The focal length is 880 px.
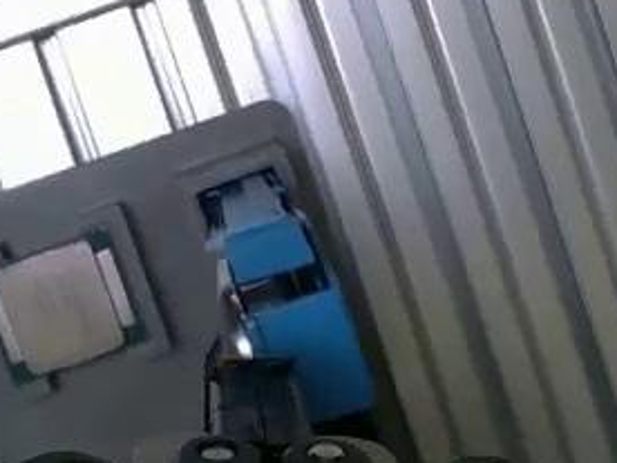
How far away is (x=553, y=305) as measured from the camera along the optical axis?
1.179ft

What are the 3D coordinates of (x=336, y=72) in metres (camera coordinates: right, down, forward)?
(0.010, -0.061, 0.335)

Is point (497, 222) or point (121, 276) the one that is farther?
point (497, 222)

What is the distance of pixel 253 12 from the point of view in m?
0.33

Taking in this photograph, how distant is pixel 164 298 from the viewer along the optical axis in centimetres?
32.9

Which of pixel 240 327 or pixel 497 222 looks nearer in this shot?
pixel 240 327

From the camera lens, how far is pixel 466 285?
13.97 inches

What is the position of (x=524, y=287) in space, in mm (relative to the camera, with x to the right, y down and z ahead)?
(82, 20, 357)

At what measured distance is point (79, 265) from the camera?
0.31 metres

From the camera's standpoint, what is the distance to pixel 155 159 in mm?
322

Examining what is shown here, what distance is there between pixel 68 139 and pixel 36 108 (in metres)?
0.02

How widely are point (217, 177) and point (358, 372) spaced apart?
0.480 feet

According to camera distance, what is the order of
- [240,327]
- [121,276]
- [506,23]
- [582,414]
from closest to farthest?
1. [240,327]
2. [121,276]
3. [506,23]
4. [582,414]

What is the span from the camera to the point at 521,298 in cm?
35.8

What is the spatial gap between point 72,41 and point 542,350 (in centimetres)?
21.7

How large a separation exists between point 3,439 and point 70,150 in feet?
0.37

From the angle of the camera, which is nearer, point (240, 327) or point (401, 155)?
point (240, 327)

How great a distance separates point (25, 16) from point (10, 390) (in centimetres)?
14.2

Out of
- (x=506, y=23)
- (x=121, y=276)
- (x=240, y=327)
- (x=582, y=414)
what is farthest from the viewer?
(x=582, y=414)

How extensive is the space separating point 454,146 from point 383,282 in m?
0.06

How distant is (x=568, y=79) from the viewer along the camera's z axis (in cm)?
34.6

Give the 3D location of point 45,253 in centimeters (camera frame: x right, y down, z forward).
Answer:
(-9.4, 0.8, 30.9)

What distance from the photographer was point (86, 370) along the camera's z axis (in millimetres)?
330
